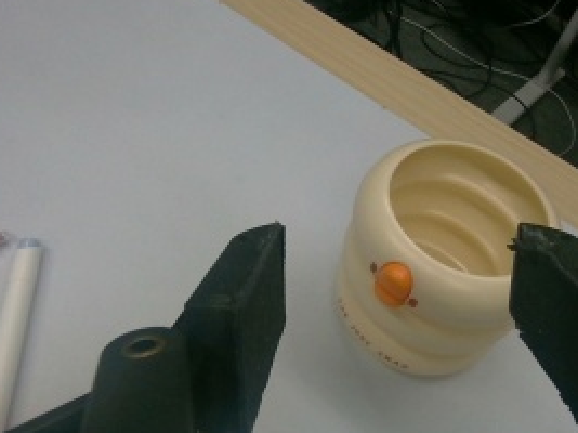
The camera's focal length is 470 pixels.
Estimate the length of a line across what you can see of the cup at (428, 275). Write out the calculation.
Real size ≈ 12.4 cm
Endpoints: (391, 365), (482, 147)
Size in pixels = √((482 − 391)² + (365 − 147)²) = 236 px
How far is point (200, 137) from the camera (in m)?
0.34
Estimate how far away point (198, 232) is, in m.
0.30
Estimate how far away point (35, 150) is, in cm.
31.0
